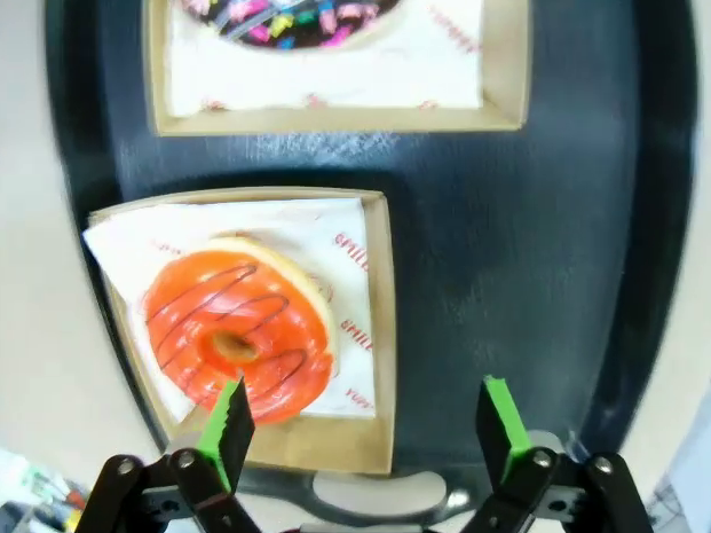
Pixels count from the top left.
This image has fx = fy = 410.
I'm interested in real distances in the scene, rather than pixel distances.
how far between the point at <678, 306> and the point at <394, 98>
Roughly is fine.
19 cm
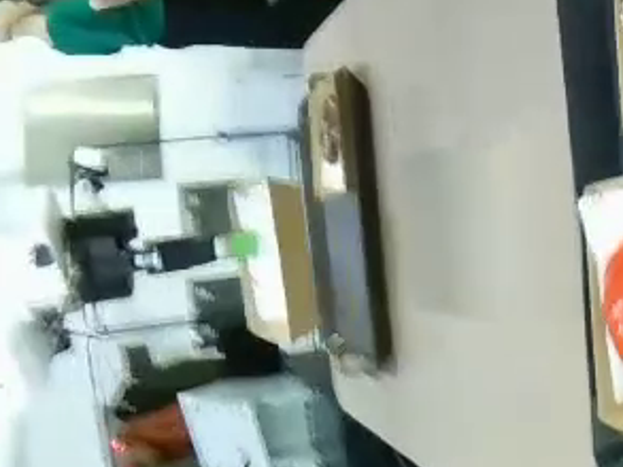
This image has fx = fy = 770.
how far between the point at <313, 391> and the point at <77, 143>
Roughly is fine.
267 cm
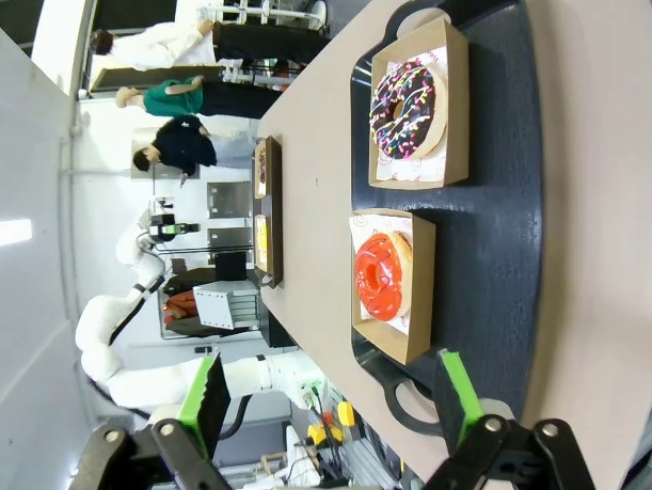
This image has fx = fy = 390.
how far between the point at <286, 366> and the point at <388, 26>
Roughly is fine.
96 cm
